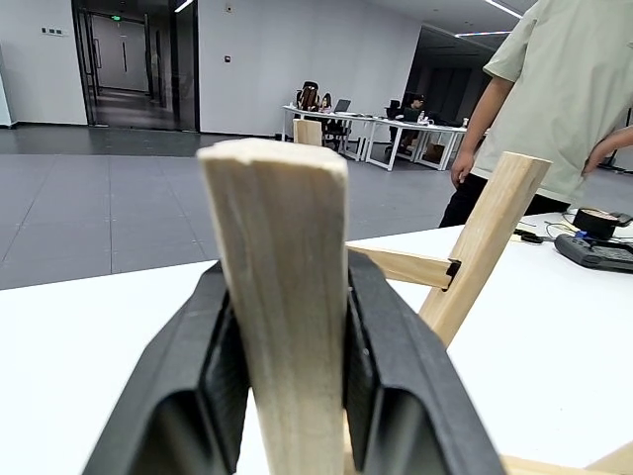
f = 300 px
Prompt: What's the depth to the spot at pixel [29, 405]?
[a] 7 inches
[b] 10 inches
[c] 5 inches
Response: [b]

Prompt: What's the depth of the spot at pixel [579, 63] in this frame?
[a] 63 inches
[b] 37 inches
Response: [b]

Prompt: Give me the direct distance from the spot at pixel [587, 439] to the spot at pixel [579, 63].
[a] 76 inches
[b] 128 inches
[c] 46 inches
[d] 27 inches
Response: [c]

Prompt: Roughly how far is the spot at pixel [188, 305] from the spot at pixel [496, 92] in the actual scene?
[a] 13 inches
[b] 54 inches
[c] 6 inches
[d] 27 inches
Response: [b]

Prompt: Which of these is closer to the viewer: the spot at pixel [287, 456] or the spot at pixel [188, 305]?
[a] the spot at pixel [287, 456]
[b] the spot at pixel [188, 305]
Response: [b]

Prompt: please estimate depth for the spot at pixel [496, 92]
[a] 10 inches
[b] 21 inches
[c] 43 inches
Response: [c]

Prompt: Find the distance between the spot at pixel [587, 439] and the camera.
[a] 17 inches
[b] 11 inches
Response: [b]

